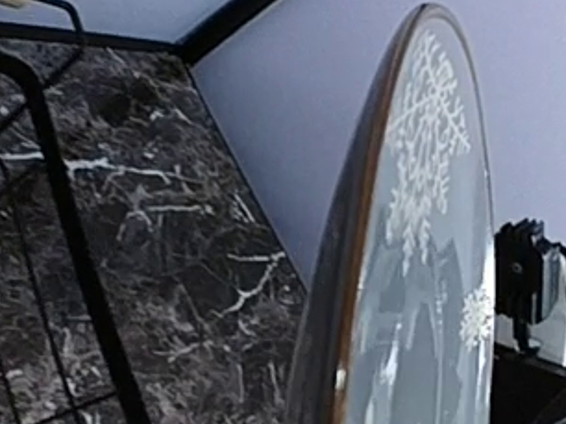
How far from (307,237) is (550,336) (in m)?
0.555

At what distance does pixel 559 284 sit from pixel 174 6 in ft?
1.996

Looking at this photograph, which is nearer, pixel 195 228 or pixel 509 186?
pixel 195 228

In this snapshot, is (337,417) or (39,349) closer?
(337,417)

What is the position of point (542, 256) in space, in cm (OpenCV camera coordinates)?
(13.3, 2.4, 30.7)

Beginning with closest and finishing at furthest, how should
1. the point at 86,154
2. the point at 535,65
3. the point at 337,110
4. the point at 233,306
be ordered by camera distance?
the point at 86,154
the point at 233,306
the point at 535,65
the point at 337,110

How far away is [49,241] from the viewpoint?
19.34 inches

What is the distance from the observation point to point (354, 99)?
802 millimetres

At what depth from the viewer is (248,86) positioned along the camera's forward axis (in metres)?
0.870

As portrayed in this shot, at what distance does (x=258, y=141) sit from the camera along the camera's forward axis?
2.863ft

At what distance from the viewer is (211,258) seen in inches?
26.06

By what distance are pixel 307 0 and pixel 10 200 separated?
19.72 inches

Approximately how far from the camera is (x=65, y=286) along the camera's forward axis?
485 mm

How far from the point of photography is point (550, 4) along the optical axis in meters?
0.675

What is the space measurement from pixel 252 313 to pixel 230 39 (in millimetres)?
408

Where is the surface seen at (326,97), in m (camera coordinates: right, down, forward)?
(0.057, -0.150, 0.820)

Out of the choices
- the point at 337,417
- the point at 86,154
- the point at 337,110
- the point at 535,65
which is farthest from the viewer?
the point at 337,110

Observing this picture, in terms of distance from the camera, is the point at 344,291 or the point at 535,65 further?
the point at 535,65

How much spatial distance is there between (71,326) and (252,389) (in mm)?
208

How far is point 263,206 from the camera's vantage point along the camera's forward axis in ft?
2.887

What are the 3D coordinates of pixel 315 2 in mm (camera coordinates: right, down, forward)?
(43, -276, 810)

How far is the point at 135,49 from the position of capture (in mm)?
739

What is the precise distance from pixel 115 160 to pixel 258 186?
299 millimetres
